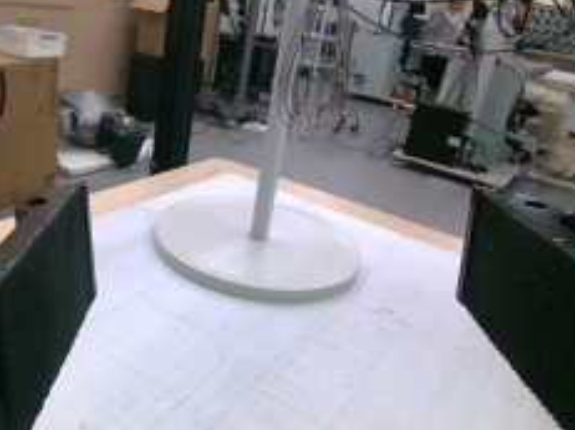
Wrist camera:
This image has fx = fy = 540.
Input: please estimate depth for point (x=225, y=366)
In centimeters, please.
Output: Approx. 37.6 cm
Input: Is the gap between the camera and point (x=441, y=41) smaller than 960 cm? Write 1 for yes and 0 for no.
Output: 1
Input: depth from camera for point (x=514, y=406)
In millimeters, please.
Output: Approx. 408 mm
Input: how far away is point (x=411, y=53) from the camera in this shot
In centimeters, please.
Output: Approx. 466.1 cm
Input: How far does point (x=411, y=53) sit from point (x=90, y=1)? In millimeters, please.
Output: Approx. 2781 mm
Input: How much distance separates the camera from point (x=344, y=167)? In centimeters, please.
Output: Approx. 299.6 cm
